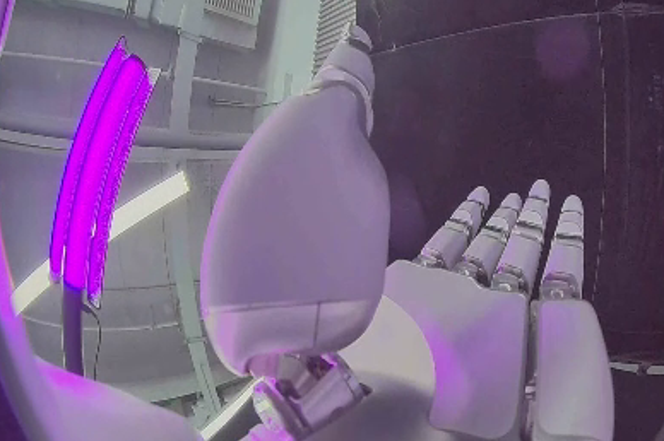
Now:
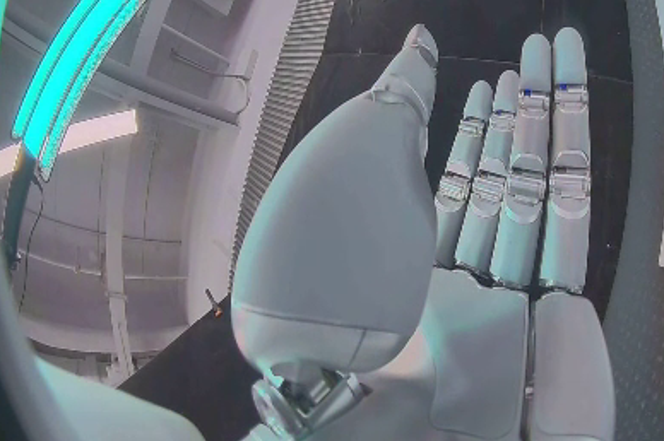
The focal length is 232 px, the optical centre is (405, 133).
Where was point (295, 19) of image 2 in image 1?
[320, 31]
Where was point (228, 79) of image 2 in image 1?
[268, 108]
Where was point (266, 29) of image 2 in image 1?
[294, 50]
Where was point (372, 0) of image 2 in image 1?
out of view
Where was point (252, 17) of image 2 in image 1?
[278, 42]
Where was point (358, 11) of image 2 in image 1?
[384, 3]
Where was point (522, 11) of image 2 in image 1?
out of view
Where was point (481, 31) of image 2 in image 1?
out of view
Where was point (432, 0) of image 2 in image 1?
out of view
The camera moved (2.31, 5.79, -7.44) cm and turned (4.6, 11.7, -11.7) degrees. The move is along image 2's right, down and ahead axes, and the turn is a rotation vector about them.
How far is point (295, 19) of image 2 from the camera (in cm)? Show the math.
Match in image 1: (320, 31)
Lens distortion: too large to triangulate
Depth by eye ~ 132.0 cm
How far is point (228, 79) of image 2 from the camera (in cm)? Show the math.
Match in image 1: (268, 108)
Lens distortion: too large to triangulate
Depth by eye ~ 160.9 cm
